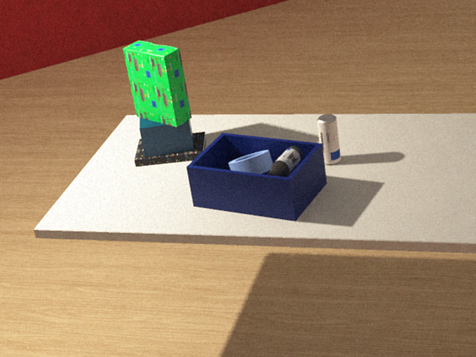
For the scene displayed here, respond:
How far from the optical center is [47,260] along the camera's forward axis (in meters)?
4.130

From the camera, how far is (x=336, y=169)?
9.479ft

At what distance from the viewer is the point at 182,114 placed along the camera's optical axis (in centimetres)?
299.8

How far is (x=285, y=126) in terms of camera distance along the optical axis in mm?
3165

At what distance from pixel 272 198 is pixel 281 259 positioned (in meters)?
1.259

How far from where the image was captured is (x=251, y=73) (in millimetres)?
5490

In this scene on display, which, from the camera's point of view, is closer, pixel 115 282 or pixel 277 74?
pixel 115 282

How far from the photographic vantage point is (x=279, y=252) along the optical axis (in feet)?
12.959

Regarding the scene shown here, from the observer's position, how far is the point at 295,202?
266.6cm

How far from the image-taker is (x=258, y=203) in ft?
8.877

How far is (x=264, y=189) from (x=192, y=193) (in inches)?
8.80

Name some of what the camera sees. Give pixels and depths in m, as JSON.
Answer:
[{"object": "bottle", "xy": [286, 162], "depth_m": 2.716}, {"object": "box", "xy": [158, 82], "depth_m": 2.956}]

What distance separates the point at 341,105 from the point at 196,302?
5.264 ft

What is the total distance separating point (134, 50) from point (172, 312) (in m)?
1.114

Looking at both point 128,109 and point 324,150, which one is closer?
point 324,150

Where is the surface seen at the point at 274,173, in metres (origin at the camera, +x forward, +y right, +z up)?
(2.679, 0.093, 0.012)

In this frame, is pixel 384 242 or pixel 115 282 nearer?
pixel 384 242

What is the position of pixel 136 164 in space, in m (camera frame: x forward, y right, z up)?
(3.065, -0.293, 0.040)
